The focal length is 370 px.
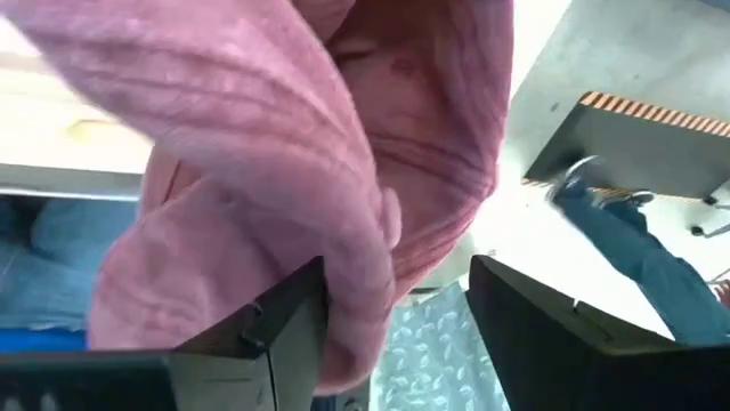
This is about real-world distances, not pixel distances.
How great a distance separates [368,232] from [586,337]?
4.8 centimetres

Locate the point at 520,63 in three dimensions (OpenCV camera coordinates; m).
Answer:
(0.125, -0.121, 0.310)

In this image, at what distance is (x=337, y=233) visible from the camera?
0.277 feet

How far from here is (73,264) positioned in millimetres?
575

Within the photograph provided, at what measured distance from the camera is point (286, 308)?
7.1 centimetres

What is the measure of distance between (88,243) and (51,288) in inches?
3.79

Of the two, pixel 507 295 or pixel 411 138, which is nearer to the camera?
pixel 507 295

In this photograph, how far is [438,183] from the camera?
0.459 ft

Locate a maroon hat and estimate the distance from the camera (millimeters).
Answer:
[371,257], 90 millimeters

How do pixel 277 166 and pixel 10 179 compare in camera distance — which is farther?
pixel 10 179

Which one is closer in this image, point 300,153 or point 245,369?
point 245,369

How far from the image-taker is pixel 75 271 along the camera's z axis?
580 millimetres

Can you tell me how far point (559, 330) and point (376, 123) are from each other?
10.2cm

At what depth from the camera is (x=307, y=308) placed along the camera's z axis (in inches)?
3.04

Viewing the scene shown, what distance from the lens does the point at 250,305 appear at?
2.83 inches

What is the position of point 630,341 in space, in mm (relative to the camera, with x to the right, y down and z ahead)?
(42, 22, 60)

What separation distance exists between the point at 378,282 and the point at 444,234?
0.168 feet

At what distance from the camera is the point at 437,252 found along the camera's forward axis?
5.50 inches
